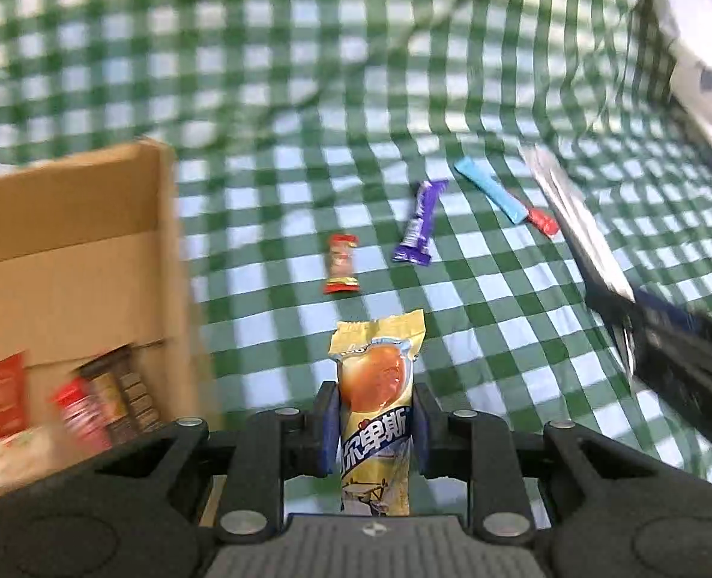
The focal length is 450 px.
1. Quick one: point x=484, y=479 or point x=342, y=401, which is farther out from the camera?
point x=342, y=401
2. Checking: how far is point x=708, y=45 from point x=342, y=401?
36 inches
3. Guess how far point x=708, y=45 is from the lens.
21 inches
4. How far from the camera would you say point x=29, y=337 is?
13 inches
